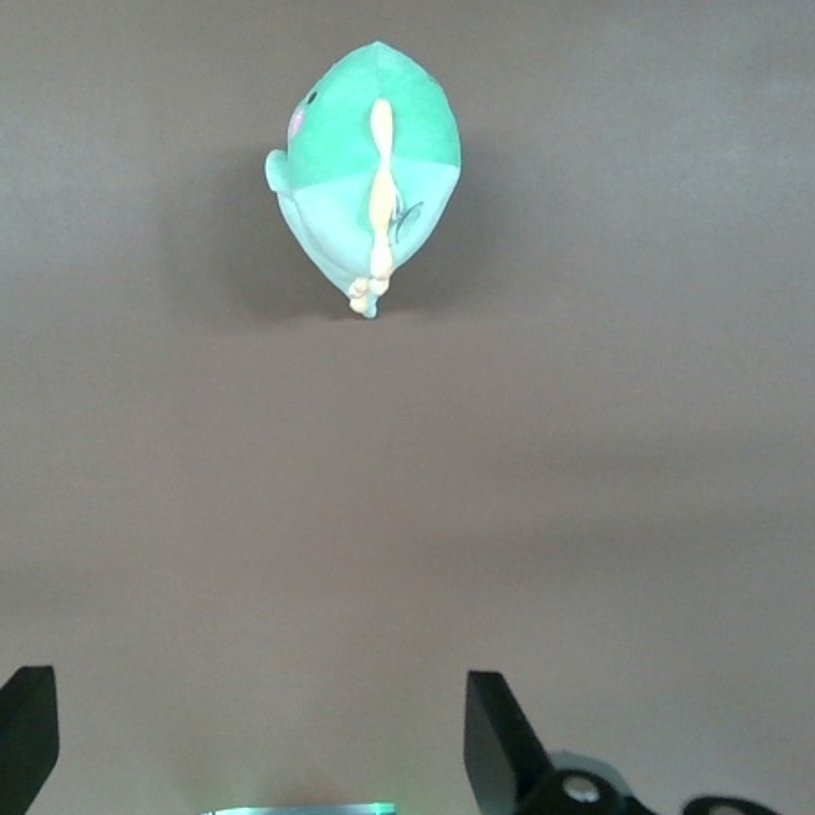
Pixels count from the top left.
the green dinosaur plush at pixel [371, 171] left-right relation to gripper: right
vertical end effector jog to the green dinosaur plush at pixel [371, 171] in wrist frame (millimeters; use signs: + is down): -177
distance camera to the green dinosaur plush at pixel [371, 171] (millimeters): 379
